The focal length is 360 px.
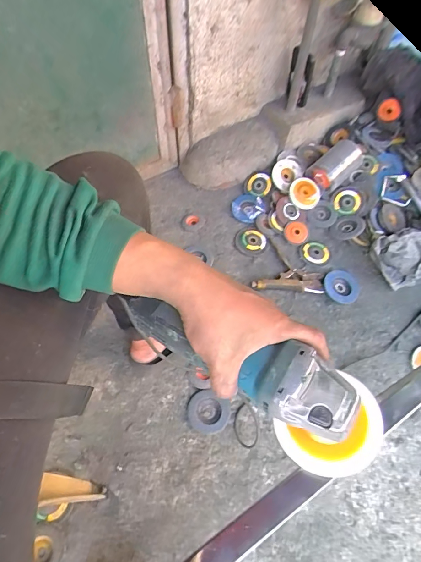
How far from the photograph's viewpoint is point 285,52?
1075mm

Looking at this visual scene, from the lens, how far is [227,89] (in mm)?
1000

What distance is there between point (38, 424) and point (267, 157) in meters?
0.994

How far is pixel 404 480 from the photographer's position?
740 mm

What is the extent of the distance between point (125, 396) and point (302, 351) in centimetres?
60.1

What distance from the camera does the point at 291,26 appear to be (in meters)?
1.001

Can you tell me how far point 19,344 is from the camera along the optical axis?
0.327 meters

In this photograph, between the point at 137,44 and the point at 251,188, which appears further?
the point at 251,188

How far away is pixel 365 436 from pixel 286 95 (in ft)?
3.535

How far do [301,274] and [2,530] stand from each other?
0.837 metres

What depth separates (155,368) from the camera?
837 mm

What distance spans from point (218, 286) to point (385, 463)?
0.693m

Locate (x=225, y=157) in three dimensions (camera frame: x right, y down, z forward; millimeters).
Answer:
(45, -374, 1080)

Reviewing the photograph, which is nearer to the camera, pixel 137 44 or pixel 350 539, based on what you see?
pixel 350 539

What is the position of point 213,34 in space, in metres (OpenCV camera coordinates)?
(0.008, -0.573, 0.830)

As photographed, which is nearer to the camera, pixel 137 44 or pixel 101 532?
pixel 101 532

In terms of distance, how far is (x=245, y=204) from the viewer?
1078 millimetres

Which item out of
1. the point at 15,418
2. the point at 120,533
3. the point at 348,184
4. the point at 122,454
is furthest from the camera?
the point at 348,184

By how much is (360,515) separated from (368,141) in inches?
40.93

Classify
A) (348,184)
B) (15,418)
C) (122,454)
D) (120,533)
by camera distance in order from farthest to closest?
(348,184), (122,454), (120,533), (15,418)

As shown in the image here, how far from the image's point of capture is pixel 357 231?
100.0 centimetres

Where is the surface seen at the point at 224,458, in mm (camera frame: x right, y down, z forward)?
(29, 374, 754)

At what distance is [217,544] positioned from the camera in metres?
0.301
